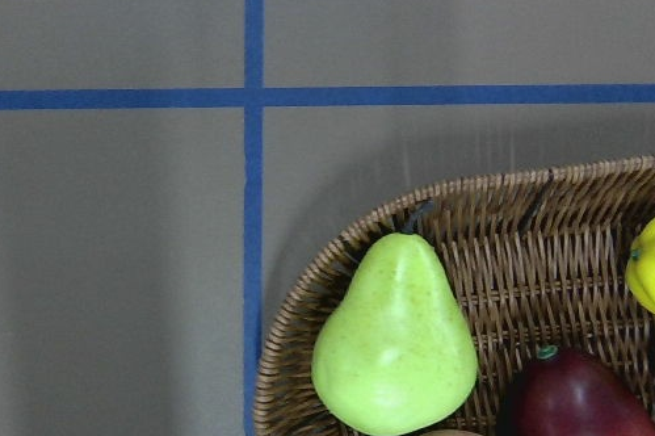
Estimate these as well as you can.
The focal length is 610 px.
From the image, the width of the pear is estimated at 0.074 m.
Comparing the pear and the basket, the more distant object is the basket.
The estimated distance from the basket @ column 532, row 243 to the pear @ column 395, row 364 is 0.107 m.
